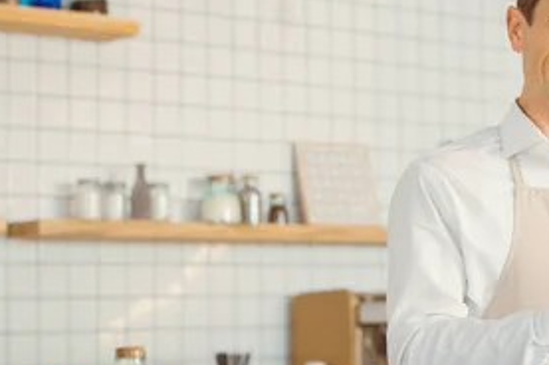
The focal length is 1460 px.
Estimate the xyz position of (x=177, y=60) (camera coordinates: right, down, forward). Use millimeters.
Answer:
(-324, -407, 4904)

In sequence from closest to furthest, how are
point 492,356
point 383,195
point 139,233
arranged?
point 492,356 < point 139,233 < point 383,195

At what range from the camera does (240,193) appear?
15.9 ft

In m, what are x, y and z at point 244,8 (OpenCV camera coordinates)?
(-0.10, -0.60, 5.07)

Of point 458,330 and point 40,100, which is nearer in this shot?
point 458,330

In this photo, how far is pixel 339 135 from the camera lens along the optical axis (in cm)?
526

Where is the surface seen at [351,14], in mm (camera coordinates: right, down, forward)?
(282, -611, 5313)

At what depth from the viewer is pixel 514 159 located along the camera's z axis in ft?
7.12

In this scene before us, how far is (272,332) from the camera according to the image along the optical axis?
5.09 meters

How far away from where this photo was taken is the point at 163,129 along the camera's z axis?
4856mm

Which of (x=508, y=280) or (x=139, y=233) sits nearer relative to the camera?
(x=508, y=280)

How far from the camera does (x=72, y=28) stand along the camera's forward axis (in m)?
4.50

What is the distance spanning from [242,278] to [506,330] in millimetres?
3160

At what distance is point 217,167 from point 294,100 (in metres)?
0.40

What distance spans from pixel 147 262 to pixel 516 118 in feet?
9.14

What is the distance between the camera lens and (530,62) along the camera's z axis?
84.0 inches

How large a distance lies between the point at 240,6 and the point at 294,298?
1029 millimetres

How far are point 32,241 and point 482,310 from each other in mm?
2735

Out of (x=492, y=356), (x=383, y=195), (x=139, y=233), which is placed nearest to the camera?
(x=492, y=356)

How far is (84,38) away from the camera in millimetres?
4697

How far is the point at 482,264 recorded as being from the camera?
2.08 metres

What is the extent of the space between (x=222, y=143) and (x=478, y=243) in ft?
9.70

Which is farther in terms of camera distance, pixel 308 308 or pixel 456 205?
pixel 308 308
